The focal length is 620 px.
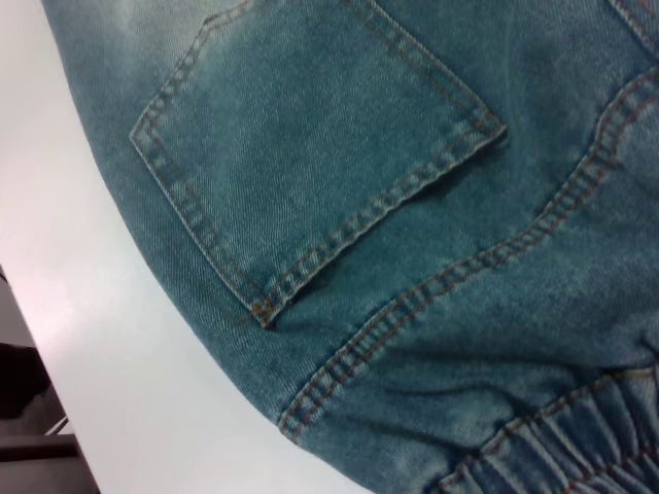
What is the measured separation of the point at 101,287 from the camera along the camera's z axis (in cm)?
28.1

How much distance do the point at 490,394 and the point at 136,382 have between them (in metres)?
0.15

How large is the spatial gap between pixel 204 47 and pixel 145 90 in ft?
0.11

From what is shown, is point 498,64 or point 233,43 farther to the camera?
point 233,43

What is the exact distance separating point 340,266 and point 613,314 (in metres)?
0.10

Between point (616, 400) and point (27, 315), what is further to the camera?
point (27, 315)

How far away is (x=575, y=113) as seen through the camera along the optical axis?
209 mm

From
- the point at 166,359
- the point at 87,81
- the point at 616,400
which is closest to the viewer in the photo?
the point at 616,400

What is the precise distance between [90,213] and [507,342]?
0.648 ft

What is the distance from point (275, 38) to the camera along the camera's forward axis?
0.888 ft

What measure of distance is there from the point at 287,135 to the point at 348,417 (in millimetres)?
115

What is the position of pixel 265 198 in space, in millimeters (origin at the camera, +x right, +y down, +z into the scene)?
(-29, -21, 254)

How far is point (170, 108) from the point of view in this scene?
284 mm

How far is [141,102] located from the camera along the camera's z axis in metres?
0.29

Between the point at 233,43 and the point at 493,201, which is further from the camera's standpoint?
the point at 233,43

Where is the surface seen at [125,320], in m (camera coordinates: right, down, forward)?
(-0.091, 0.031, 0.272)

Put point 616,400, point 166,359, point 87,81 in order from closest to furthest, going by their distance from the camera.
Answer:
1. point 616,400
2. point 166,359
3. point 87,81

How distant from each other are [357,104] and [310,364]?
0.10 meters

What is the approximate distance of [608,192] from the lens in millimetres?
203

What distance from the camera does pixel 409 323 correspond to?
0.699 ft

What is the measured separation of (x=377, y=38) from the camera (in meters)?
0.25

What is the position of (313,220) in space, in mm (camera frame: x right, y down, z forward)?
(-9, -11, 244)

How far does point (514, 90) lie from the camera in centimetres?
22.2
